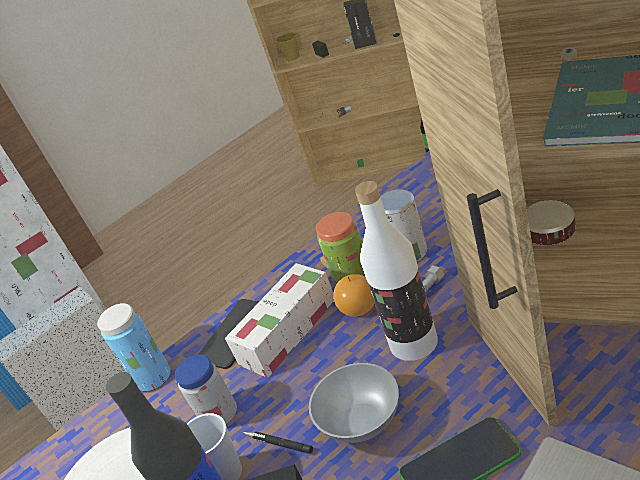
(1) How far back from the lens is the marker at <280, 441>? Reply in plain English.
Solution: The marker at <280, 441> lies at roughly 1.06 meters from the camera.
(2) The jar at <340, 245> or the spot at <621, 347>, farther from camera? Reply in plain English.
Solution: Between the jar at <340, 245> and the spot at <621, 347>, the greater distance from the camera belongs to the jar at <340, 245>.
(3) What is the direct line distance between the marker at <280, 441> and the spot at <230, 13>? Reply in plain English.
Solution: As the crow flies, the marker at <280, 441> to the spot at <230, 13> is 3.00 meters.
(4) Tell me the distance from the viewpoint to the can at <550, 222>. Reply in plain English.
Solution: Judging by eye, the can at <550, 222> is 1.20 meters from the camera.
